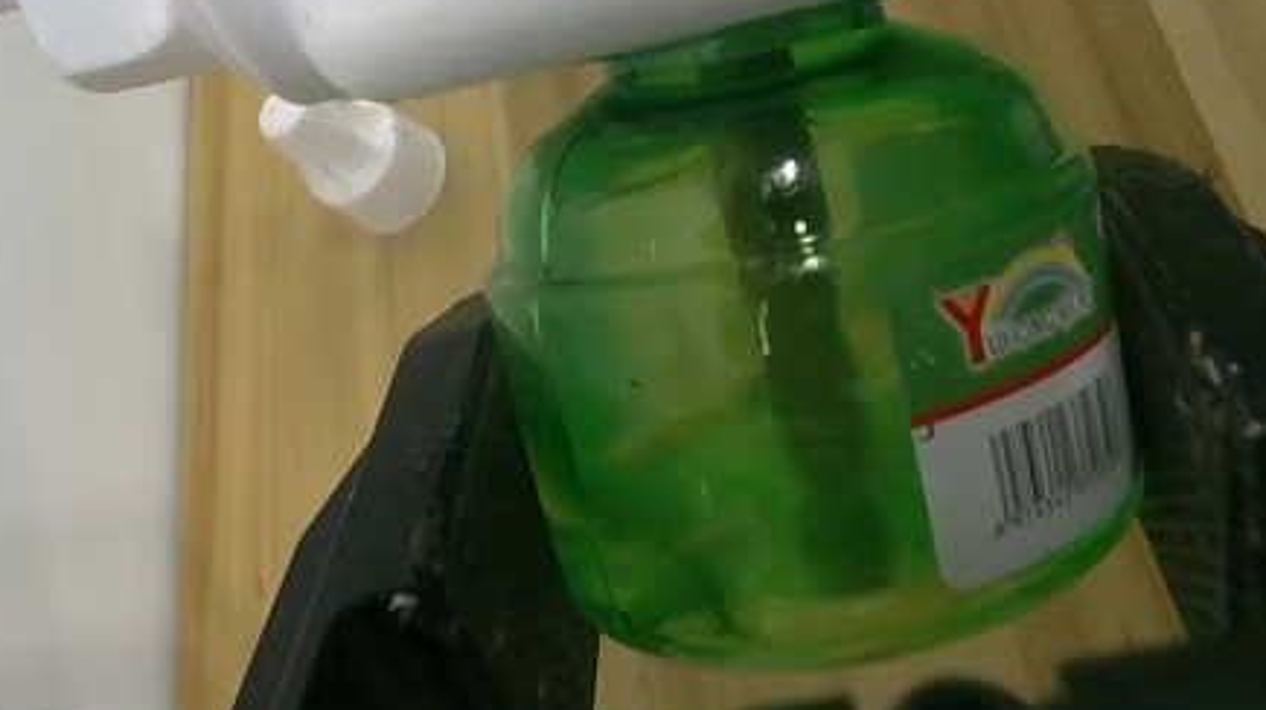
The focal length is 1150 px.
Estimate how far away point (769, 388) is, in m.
0.072
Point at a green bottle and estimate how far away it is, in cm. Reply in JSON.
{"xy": [798, 292], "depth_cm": 7.1}
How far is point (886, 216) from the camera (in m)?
0.072
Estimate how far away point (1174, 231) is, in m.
0.079
